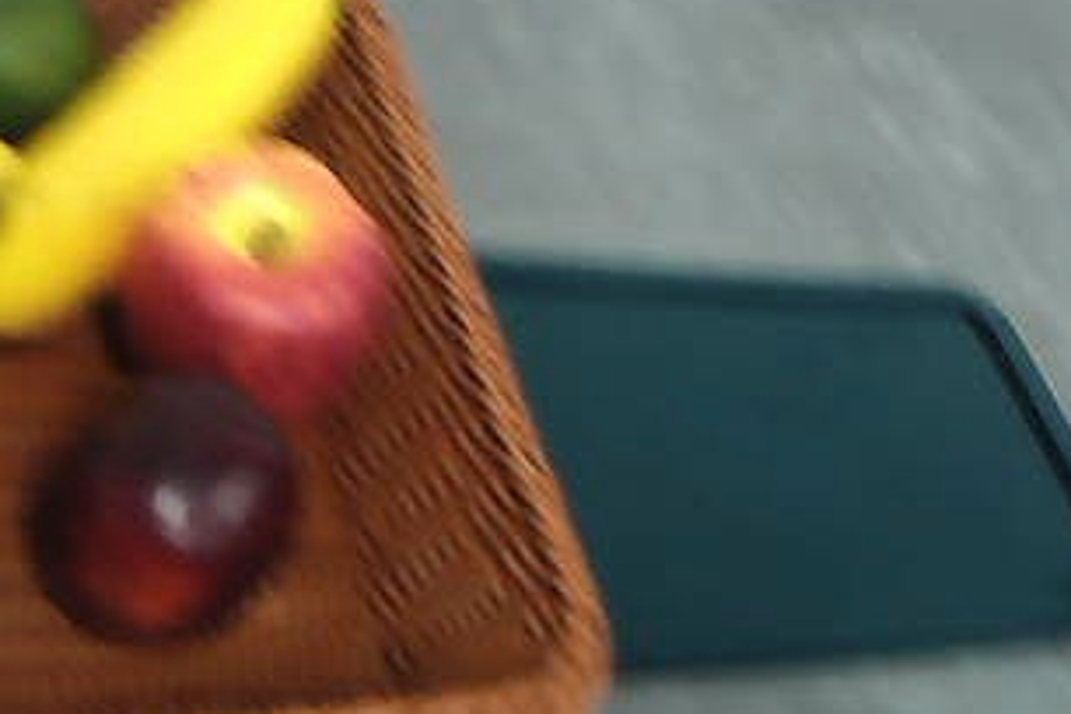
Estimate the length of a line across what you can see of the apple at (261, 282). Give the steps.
Actual span ~ 6.5 cm
Endpoints: (154, 211), (370, 355)
Span in the image = sqrt((370 - 154)**2 + (355 - 211)**2) = 260 px
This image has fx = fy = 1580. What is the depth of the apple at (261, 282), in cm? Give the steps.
Depth = focal length * actual span / span in the image = 1580 * 6.5 / 260 = 39.5 cm
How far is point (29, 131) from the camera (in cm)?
45.1
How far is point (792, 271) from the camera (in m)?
0.610
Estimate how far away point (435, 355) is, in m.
0.433
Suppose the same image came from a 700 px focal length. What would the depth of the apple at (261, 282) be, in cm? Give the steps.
Depth = focal length * actual span / span in the image = 700 * 6.5 / 260 = 17.5 cm
